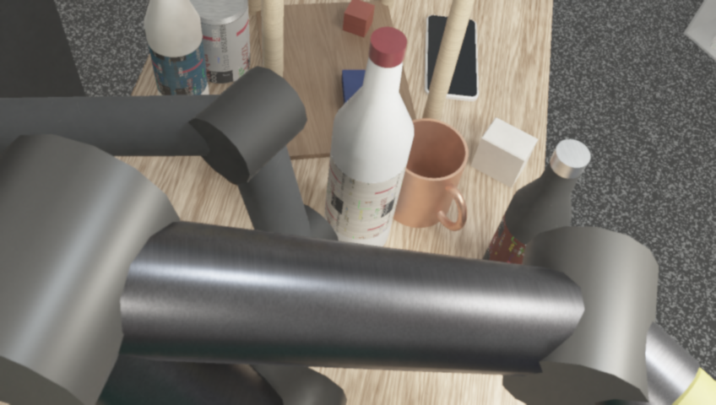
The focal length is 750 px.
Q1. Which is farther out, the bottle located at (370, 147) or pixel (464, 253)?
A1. pixel (464, 253)

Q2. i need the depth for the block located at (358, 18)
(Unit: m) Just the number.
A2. 0.980

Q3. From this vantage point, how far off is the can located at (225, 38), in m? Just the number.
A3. 0.881

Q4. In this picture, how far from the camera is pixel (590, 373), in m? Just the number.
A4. 0.465

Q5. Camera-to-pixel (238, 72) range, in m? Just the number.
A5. 0.942

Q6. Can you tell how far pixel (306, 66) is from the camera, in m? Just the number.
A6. 0.968

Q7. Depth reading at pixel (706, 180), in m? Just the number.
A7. 2.107

